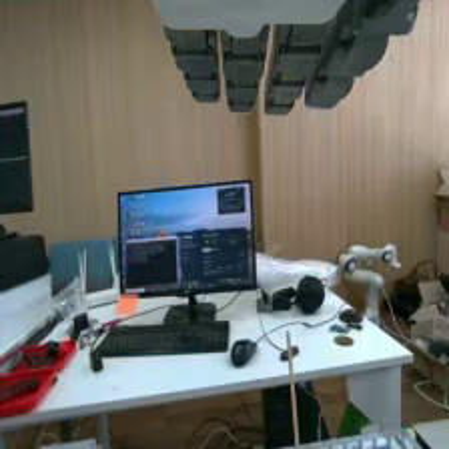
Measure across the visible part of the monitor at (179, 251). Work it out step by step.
Physical size ≈ 52.5 cm
Edges: (119, 256), (253, 247)
Size in the image = √((253 - 119)² + (256 - 247)²) = 134 px
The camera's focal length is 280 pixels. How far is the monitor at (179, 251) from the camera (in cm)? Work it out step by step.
Distance from the camera = focal length × physical size / size in the image = 280 × 52.5 / 134 = 109.7 cm
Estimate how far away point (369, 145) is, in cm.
281.4
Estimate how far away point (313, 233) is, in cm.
267.2
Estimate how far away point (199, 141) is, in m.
2.69
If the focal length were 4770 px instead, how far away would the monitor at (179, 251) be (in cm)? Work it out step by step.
Distance from the camera = focal length × physical size / size in the image = 4770 × 52.5 / 134 = 1868.8 cm
